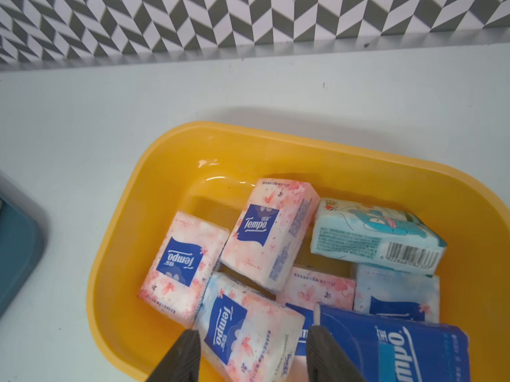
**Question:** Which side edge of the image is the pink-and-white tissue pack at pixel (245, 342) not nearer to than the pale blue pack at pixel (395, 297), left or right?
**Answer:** right

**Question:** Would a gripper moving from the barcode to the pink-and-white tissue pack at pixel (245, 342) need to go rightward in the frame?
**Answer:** no

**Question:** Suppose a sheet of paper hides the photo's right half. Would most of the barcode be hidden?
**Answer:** yes

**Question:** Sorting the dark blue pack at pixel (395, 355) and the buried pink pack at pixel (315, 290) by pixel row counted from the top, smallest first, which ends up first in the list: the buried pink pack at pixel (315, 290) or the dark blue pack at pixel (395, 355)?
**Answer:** the buried pink pack

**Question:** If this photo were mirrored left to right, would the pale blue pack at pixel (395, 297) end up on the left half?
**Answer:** yes

